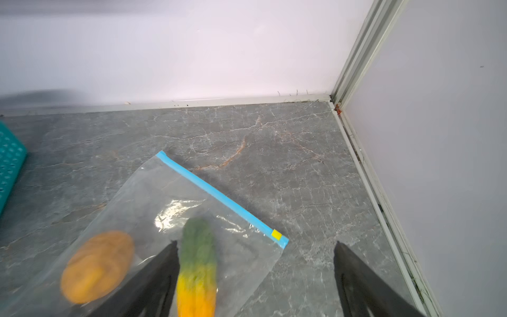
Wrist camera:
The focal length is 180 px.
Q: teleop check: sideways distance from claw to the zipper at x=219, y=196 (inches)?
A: Estimate: 2.4 in left.
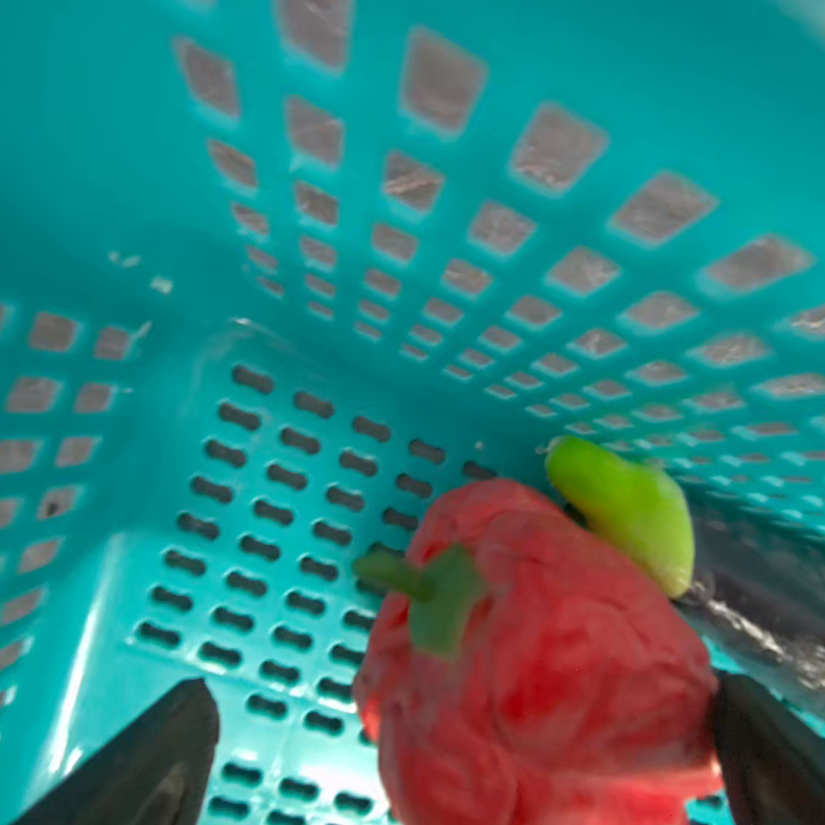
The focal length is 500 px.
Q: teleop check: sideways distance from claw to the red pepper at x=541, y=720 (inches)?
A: Estimate: 0.6 in right.
